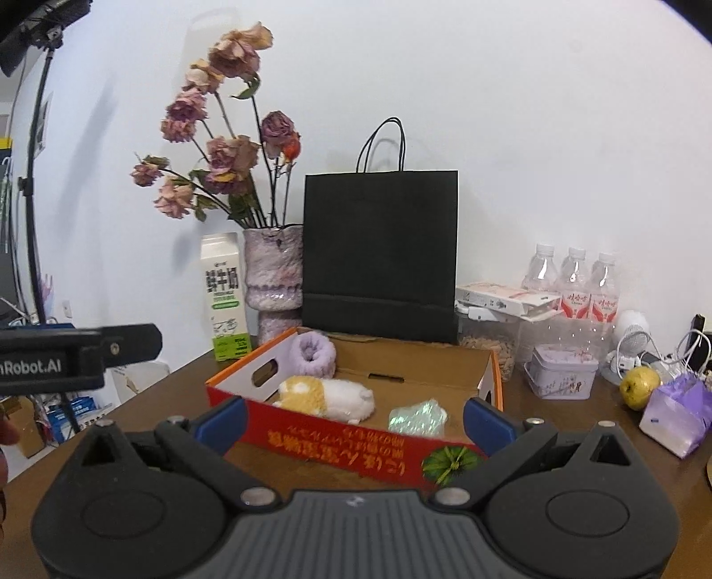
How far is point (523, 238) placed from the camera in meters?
0.523

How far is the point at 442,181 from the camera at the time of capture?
0.432m

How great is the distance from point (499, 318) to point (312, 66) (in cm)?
61.0

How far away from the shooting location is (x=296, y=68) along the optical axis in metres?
0.542

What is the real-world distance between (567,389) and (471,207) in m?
0.349

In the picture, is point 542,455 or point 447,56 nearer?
point 542,455

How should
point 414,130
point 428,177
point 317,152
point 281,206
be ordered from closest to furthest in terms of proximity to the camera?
point 428,177 < point 414,130 < point 317,152 < point 281,206

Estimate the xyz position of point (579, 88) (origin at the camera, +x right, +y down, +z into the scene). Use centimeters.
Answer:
(40.7, -42.8, 38.7)

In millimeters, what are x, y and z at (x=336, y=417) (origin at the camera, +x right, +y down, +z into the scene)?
(-26, 119, 399)

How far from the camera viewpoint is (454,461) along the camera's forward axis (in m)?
0.277

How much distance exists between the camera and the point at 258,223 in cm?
54.9

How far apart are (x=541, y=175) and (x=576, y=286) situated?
0.204 metres

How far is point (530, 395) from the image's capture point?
459 mm

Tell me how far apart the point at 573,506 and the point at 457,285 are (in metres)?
0.508

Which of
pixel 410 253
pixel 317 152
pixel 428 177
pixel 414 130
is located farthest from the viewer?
pixel 317 152

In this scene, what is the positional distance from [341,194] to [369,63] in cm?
30.5

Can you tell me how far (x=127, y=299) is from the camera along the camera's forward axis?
909 mm

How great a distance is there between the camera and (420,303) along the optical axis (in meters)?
0.499

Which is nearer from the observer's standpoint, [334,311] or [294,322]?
[334,311]

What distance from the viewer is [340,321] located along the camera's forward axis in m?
0.554

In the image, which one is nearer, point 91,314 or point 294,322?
point 294,322

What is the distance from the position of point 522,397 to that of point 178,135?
737 mm

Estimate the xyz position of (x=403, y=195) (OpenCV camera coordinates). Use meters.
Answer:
(0.069, -0.187, 0.463)
